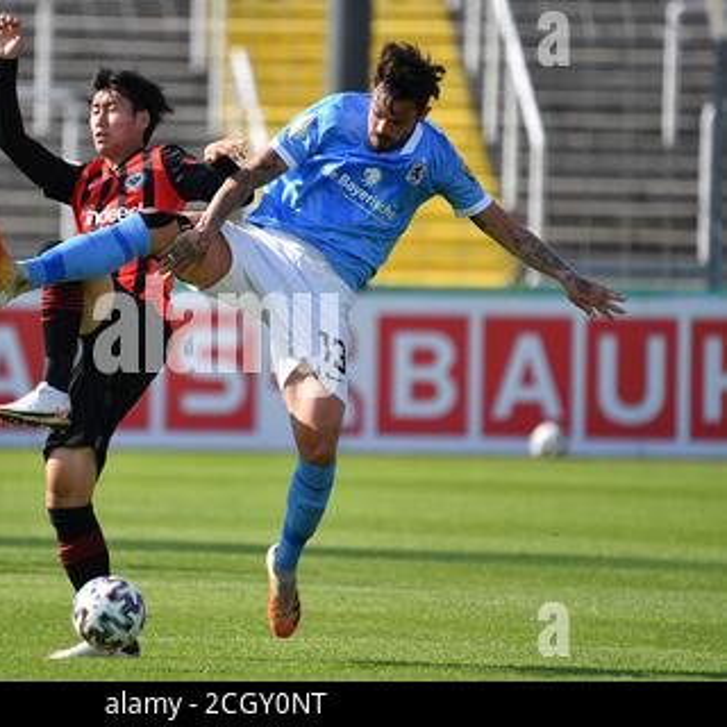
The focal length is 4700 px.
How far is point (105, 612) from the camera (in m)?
17.172
